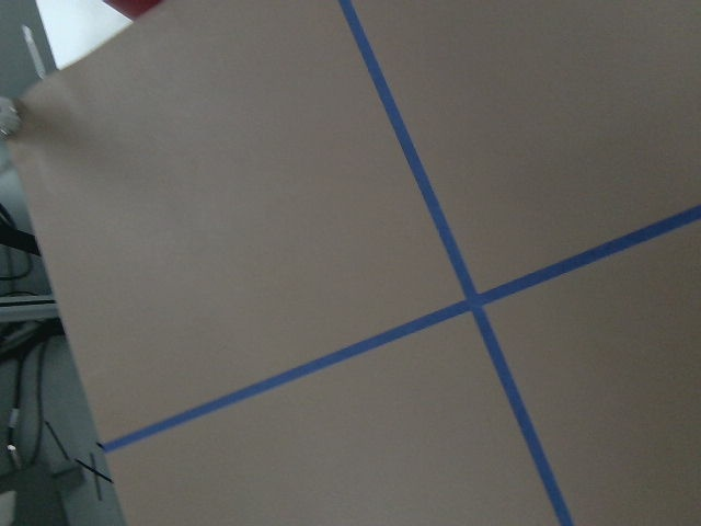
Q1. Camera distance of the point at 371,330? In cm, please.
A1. 43.4 centimetres.

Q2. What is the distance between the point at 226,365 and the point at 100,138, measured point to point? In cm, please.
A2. 26.2 centimetres.

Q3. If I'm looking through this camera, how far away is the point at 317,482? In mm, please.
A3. 447 millimetres.

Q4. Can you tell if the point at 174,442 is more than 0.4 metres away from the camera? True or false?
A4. True.

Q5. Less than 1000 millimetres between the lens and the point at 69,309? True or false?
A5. True.

